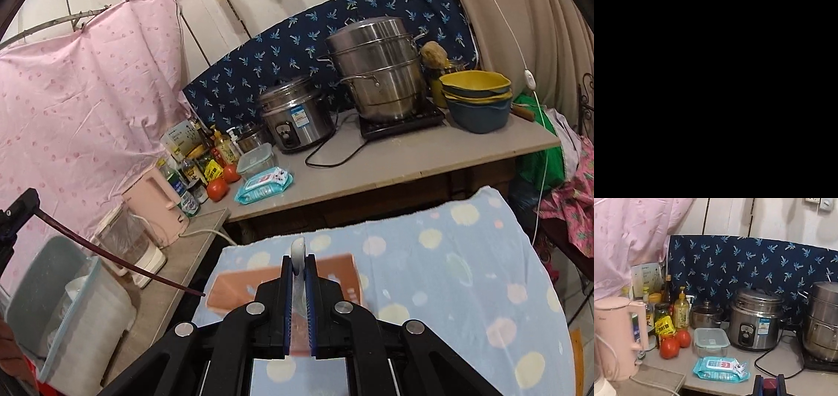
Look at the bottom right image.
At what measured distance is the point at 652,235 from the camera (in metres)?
0.999

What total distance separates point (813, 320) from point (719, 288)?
1.941ft

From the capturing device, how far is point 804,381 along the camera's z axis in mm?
668

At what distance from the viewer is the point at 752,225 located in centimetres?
115.7

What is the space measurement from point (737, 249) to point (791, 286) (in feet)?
1.183

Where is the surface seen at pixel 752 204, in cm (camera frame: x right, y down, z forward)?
(18.5, -56.5, 113.6)

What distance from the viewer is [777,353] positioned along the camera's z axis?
0.886 meters

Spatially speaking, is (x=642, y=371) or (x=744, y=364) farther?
(x=744, y=364)

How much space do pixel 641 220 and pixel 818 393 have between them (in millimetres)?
1064

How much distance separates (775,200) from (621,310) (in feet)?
3.335

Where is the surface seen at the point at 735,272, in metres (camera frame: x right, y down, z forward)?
(0.107, -0.138, 1.131)

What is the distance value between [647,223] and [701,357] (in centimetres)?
68.3

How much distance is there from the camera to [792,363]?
0.806 meters

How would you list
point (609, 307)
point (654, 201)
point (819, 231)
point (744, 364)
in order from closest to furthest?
point (609, 307)
point (744, 364)
point (654, 201)
point (819, 231)

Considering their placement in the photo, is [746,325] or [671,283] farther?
[671,283]

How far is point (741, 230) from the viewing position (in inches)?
46.38

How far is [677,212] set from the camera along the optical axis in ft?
3.585

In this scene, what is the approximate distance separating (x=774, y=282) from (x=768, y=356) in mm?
422

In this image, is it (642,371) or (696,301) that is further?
(696,301)

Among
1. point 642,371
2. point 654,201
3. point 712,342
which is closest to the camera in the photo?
point 642,371

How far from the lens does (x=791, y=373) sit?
72.7 centimetres

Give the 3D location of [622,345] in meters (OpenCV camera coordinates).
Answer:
(-0.298, 0.133, 0.575)

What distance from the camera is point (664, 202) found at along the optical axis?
3.067 ft
